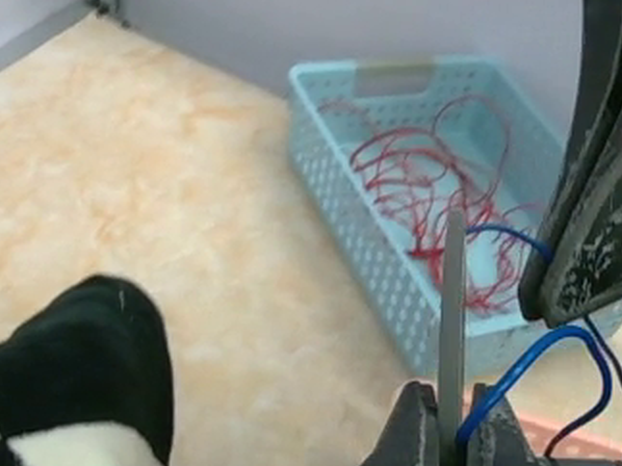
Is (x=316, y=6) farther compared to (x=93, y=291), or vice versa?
(x=316, y=6)

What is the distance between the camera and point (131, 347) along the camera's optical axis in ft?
1.40

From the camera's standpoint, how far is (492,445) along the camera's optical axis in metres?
0.11

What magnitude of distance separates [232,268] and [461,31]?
12.52 inches

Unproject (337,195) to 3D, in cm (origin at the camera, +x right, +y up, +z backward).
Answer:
(2.4, 2.9, -66.3)

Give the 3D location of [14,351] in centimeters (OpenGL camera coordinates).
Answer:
(-12.4, -5.2, -37.9)

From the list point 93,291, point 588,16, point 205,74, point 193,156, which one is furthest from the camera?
point 205,74

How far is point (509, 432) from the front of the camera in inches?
4.42

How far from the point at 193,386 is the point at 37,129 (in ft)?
0.92

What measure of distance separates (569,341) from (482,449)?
576 millimetres

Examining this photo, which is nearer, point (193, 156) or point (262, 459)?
point (262, 459)

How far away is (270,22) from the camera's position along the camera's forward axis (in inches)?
34.12

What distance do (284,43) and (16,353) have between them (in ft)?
1.84

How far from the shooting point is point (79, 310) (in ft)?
1.41

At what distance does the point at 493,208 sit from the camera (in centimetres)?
74.8

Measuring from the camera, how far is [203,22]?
902 mm

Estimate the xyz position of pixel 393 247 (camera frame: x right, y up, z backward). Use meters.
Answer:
(0.060, -0.010, -0.585)

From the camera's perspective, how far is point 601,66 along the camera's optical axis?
253 millimetres

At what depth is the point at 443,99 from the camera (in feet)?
2.57

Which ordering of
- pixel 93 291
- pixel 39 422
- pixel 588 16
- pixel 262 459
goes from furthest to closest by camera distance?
pixel 262 459, pixel 93 291, pixel 39 422, pixel 588 16

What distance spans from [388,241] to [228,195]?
175 millimetres

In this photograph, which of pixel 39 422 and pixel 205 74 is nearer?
pixel 39 422

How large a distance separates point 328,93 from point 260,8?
175 millimetres
